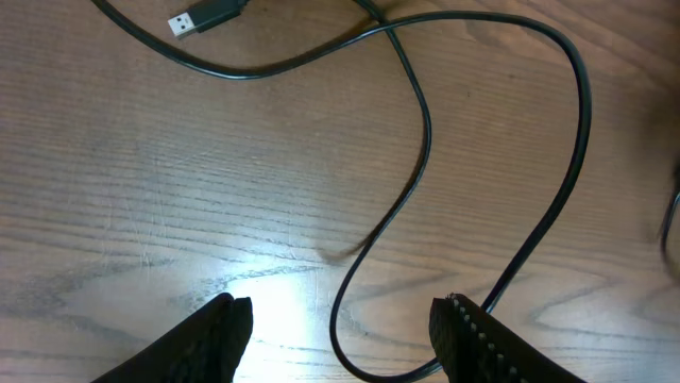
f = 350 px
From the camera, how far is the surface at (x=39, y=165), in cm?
Approx. 20.2 centimeters
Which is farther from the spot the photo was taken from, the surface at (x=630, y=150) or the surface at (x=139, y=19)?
The surface at (x=630, y=150)
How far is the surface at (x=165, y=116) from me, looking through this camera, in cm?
Approx. 21.1 centimeters
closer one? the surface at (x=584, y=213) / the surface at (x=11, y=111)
The surface at (x=11, y=111)
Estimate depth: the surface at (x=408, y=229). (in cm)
Approx. 27.4 centimeters
